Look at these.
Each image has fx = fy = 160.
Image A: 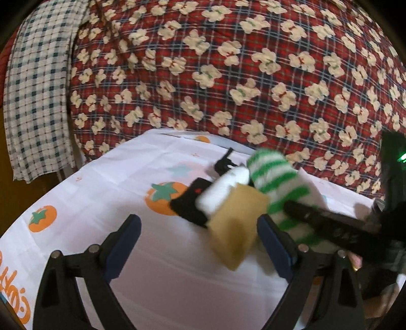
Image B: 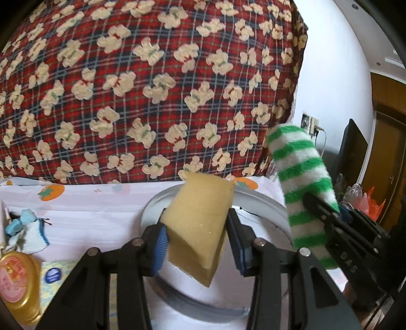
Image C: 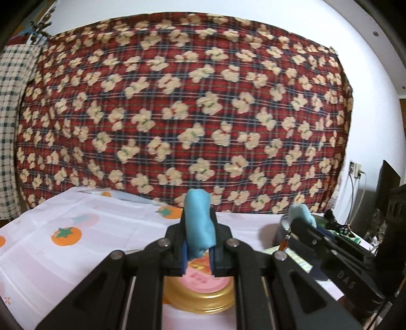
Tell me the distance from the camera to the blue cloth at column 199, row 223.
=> The distance between the lens and the blue cloth at column 199, row 223 is 7.8 cm.
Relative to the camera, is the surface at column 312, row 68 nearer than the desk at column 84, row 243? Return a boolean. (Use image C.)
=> false
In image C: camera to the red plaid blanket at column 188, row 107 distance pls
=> The range from the camera to the red plaid blanket at column 188, row 107 is 43.5 cm.
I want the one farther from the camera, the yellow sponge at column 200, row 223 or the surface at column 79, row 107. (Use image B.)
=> Between the yellow sponge at column 200, row 223 and the surface at column 79, row 107, the more distant from the lens is the surface at column 79, row 107.
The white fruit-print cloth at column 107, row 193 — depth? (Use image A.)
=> The z-distance from the camera to the white fruit-print cloth at column 107, row 193 is 22.1 cm.
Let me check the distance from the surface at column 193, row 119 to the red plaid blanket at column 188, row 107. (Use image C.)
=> A string stretched from the surface at column 193, row 119 to the red plaid blanket at column 188, row 107 would measure 4.4 cm.
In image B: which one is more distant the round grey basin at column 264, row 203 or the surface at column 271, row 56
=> Depth comparison of the round grey basin at column 264, row 203 and the surface at column 271, row 56: the farther is the surface at column 271, row 56.
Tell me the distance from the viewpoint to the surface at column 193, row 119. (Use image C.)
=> The estimated depth of the surface at column 193, row 119 from the camera is 44.7 cm.
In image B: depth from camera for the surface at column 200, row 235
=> The camera is separated from the surface at column 200, row 235 by 9.6 cm.
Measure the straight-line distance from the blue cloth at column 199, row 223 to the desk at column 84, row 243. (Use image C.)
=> The real-world distance between the blue cloth at column 199, row 223 and the desk at column 84, row 243 is approximately 31.8 cm.
